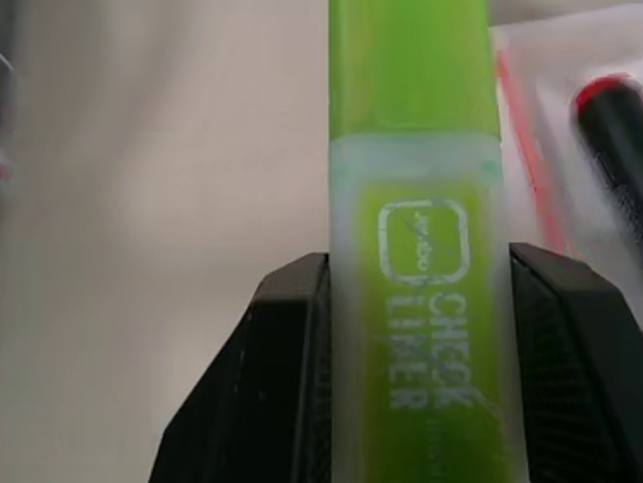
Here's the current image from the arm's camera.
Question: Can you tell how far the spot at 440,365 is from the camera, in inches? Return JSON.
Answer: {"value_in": 3.2}

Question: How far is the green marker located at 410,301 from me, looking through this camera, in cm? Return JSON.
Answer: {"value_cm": 8.4}

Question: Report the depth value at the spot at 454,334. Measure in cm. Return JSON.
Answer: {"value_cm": 8.2}

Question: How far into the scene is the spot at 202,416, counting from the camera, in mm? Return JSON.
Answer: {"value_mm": 66}

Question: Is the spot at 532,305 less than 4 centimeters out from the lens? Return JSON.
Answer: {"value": false}

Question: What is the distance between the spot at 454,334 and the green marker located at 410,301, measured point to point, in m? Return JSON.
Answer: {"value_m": 0.007}

